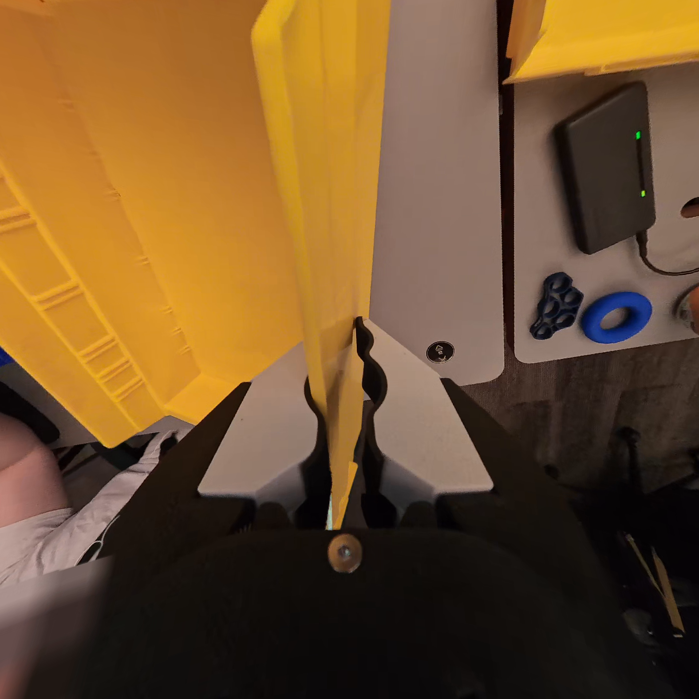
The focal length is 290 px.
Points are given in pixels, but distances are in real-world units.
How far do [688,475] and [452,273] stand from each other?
6.836 feet

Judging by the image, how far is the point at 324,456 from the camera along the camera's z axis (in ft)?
0.260

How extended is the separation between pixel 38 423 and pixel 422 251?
71.9 cm

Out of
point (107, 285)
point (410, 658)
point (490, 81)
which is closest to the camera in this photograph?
point (410, 658)

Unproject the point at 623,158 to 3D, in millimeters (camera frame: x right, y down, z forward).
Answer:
(240, -167, 256)

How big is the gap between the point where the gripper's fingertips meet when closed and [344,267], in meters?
0.054

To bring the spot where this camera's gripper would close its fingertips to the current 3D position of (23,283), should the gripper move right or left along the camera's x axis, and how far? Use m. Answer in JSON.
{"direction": "left", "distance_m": 0.183}

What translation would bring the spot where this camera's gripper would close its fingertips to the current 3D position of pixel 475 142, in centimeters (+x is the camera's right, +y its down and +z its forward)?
(11.0, -16.5, 9.9)

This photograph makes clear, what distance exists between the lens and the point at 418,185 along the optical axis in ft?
0.899

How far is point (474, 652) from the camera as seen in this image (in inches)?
1.58

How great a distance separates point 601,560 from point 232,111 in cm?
191.2

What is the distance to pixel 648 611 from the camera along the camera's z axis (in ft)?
3.310

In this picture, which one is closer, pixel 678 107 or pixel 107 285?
pixel 107 285

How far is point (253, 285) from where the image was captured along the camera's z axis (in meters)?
0.193

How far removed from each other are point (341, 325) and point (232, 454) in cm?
5.8

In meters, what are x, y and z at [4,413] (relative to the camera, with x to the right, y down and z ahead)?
(-0.601, 0.111, 0.512)

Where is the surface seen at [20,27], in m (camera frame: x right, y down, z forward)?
(-0.157, -0.153, 0.140)

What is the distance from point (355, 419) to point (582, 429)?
5.394 ft

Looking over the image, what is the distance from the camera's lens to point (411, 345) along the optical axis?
0.375 metres

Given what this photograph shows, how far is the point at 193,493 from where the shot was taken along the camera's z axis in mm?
64

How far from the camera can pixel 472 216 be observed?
11.21 inches

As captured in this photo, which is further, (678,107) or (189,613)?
(678,107)

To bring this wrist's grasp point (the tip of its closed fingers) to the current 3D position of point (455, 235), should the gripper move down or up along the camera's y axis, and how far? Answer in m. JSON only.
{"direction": "up", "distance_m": 0.102}

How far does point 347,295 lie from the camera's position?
0.368 feet

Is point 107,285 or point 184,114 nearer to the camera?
point 184,114

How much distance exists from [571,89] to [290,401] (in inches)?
13.84

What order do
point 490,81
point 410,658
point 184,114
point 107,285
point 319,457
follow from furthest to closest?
point 490,81
point 107,285
point 184,114
point 319,457
point 410,658
